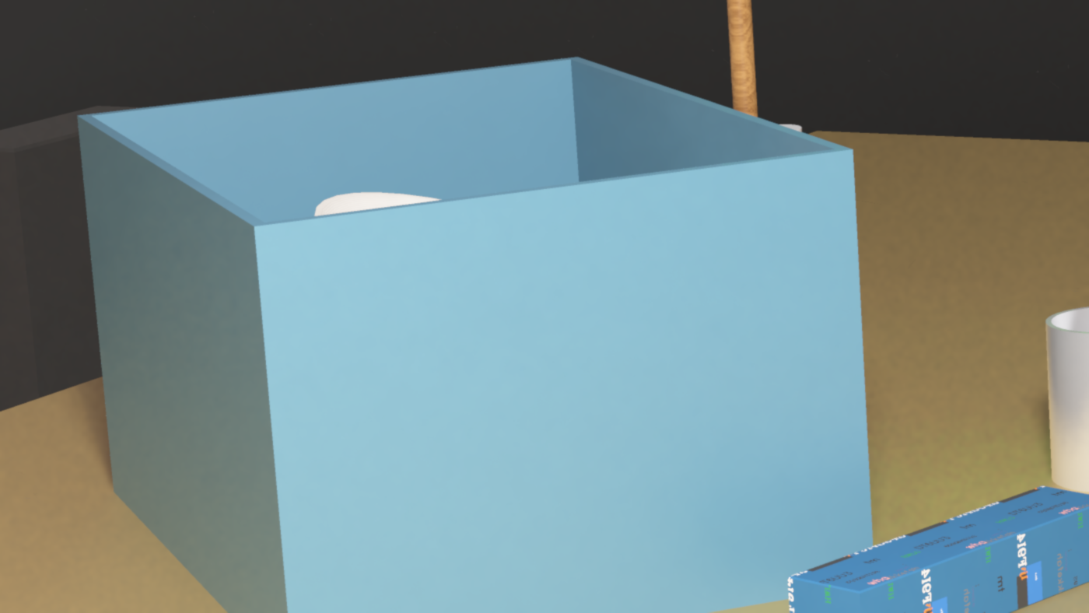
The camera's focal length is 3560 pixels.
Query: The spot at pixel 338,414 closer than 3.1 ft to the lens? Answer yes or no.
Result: No
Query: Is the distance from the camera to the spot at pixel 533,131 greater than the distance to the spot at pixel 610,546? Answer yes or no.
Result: Yes
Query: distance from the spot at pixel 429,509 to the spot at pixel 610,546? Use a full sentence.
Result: The spot at pixel 429,509 and the spot at pixel 610,546 sit about 0.3 ft from each other.
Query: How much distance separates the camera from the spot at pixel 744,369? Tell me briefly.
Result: The depth of the spot at pixel 744,369 is 5.7 ft.
